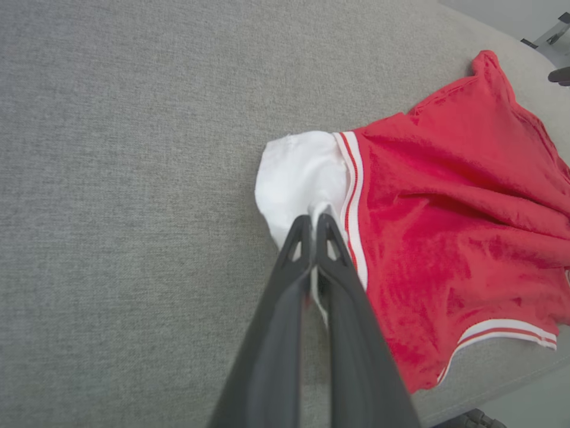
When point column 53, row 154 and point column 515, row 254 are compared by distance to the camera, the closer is point column 53, row 154.
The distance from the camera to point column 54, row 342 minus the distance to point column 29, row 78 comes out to -0.8 in.
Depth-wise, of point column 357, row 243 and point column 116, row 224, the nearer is point column 116, row 224.
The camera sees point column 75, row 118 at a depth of 6.3 in.
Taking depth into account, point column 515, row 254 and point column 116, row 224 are 11.3 in apart.
